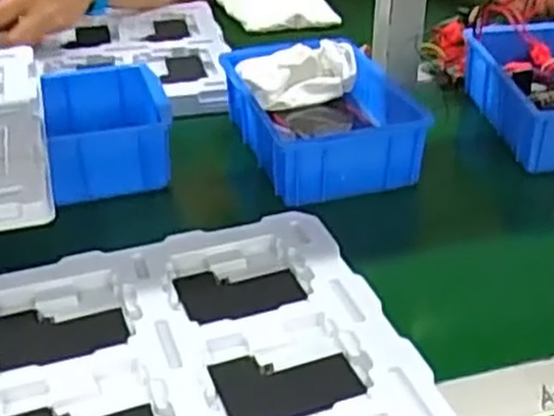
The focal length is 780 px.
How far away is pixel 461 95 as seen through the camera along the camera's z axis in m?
0.813

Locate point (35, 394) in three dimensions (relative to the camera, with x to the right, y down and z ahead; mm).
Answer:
(-137, 105, 447)

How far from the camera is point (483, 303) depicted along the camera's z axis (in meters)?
0.788

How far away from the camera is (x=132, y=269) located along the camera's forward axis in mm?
541

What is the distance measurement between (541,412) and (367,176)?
0.817 ft

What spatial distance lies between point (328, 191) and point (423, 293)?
0.774 feet

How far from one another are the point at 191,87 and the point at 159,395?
40.1 centimetres

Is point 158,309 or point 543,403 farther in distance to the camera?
point 158,309

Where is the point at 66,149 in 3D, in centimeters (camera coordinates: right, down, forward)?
(-16.4, -4.6, 61.7)

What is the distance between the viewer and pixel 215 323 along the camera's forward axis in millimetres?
492

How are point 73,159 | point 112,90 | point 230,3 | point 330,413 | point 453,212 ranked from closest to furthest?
point 330,413 < point 73,159 < point 112,90 < point 453,212 < point 230,3

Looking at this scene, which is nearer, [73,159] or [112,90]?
[73,159]

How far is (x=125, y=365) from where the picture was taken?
0.467 meters

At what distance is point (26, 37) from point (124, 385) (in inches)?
19.51

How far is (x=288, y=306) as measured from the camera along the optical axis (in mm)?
507

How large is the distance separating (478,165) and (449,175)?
0.058 m

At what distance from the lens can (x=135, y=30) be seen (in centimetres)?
94.0

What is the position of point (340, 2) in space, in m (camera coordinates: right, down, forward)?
(0.080, -0.259, 0.982)

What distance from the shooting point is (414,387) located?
0.441 metres

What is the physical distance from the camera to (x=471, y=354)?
0.800 m

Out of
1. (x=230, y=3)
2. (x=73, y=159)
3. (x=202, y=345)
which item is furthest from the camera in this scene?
(x=230, y=3)

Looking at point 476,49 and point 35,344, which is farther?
point 476,49

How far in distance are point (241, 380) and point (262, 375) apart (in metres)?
0.013
